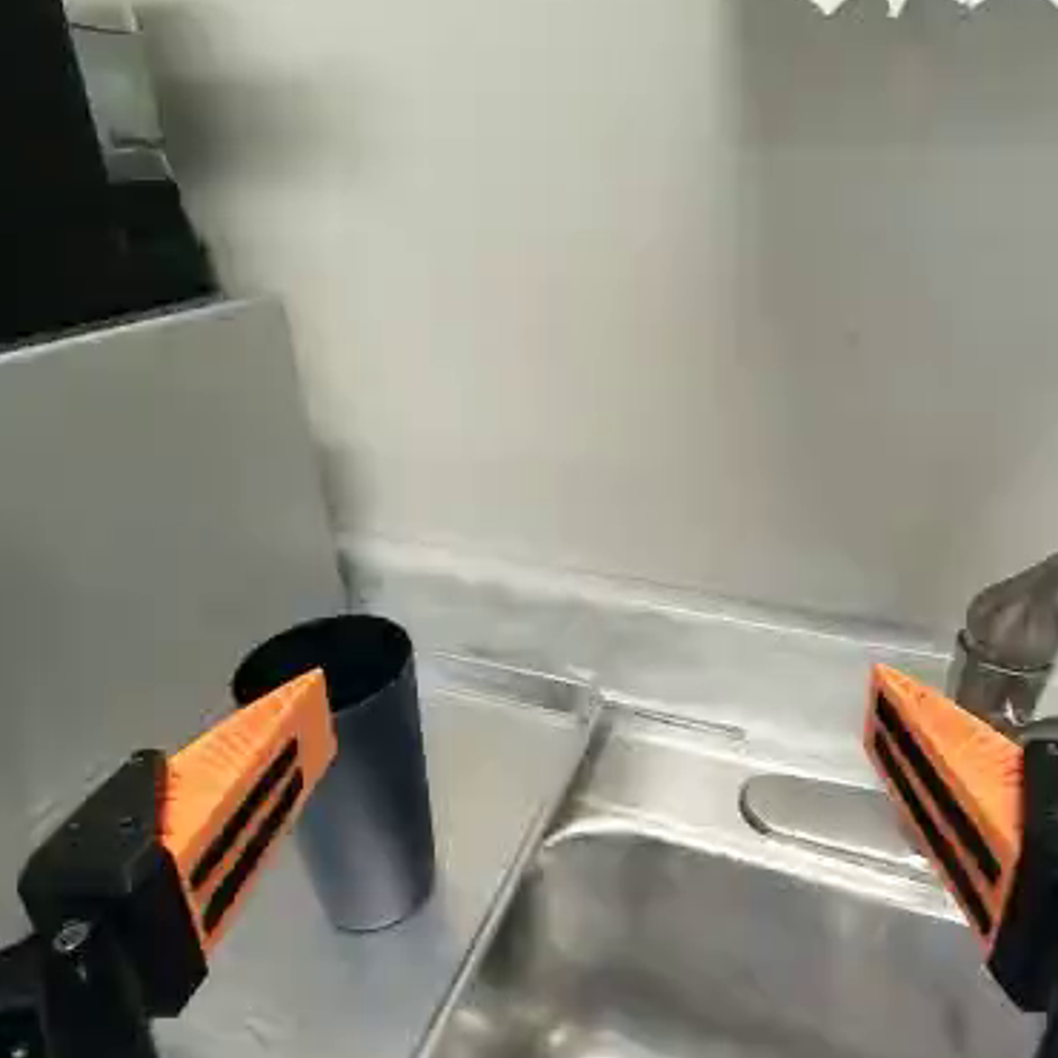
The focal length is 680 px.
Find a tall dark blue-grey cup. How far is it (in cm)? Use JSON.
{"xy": [367, 824], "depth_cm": 35.3}
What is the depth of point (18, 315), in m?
0.33
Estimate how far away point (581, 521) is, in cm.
54.5
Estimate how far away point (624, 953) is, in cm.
48.1
